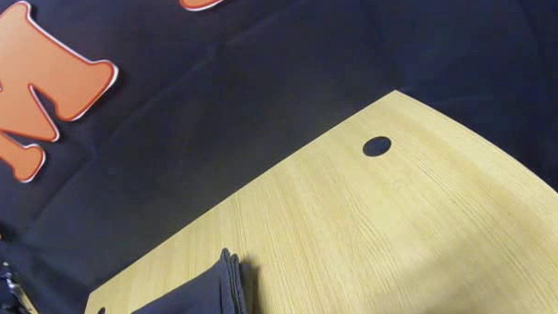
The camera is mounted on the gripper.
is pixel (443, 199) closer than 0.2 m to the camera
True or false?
false

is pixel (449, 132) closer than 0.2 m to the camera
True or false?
false

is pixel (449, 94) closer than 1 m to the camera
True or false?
true

